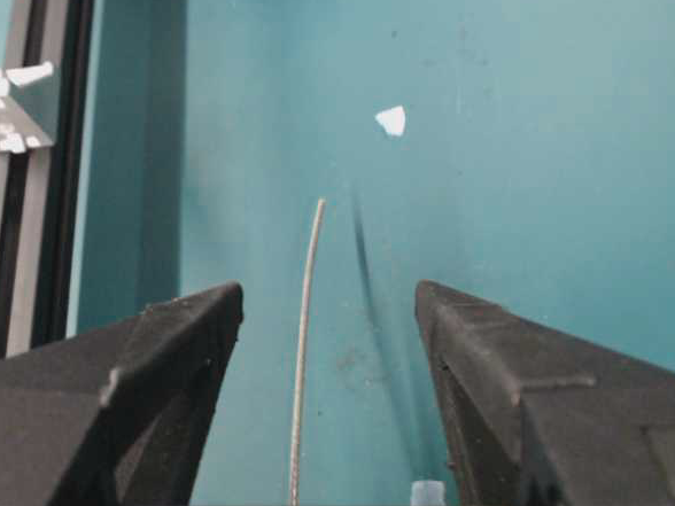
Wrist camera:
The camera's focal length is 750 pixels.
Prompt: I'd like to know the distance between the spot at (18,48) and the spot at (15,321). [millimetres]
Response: It's about 92 millimetres.

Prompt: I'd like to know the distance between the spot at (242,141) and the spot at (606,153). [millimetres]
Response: It's about 120 millimetres.

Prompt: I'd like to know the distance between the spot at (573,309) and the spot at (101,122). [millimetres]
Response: It's about 173 millimetres.

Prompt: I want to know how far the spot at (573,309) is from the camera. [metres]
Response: That's 0.222 metres.

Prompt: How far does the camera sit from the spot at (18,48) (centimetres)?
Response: 23.5 centimetres.

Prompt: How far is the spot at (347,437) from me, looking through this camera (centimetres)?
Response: It's about 21.4 centimetres away.

